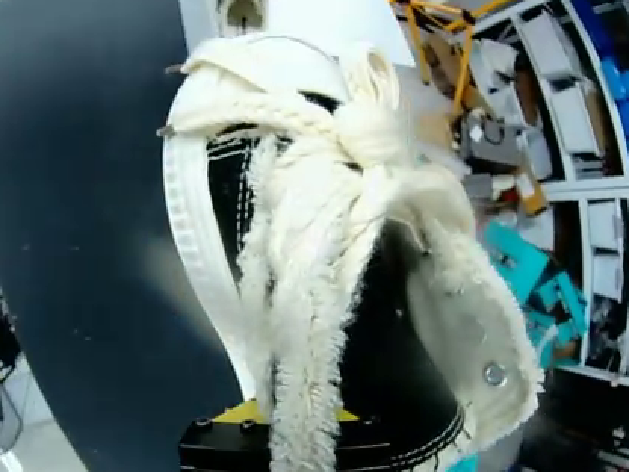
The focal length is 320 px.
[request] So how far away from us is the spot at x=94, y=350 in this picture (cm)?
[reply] 33 centimetres.
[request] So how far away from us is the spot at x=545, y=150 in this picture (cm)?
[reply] 176 centimetres.
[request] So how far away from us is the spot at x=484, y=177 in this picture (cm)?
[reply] 153 centimetres.
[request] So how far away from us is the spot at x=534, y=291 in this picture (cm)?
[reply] 123 centimetres.
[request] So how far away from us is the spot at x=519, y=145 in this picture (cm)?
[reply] 154 centimetres.
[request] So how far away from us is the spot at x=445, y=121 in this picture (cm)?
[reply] 159 centimetres.
